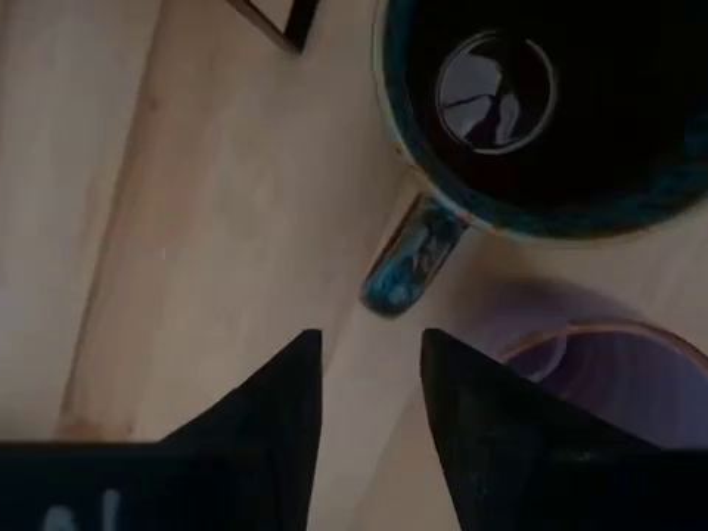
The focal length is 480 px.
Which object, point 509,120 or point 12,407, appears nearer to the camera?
point 509,120

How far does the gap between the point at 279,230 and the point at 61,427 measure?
172mm

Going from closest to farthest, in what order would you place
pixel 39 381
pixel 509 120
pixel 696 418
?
pixel 696 418
pixel 509 120
pixel 39 381

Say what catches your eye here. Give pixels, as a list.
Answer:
- lilac mug (611, 366)

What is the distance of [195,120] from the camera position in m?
0.23

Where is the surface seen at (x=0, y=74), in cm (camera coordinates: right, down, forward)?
(-17.8, -9.6, 23.1)

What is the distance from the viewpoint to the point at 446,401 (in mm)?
88

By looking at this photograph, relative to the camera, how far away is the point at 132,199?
241mm

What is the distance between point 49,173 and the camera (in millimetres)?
240

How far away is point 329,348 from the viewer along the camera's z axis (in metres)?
0.25

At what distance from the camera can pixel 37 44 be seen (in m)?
0.23

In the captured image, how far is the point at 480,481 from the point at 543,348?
0.18 m

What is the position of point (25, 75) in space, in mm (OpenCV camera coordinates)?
(-164, -95, 231)

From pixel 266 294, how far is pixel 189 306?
1.67 inches

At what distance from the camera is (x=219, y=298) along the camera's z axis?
24.7 cm

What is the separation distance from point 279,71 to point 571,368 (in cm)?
19.8

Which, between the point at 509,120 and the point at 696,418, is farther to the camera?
the point at 509,120

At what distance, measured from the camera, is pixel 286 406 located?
2.68 inches
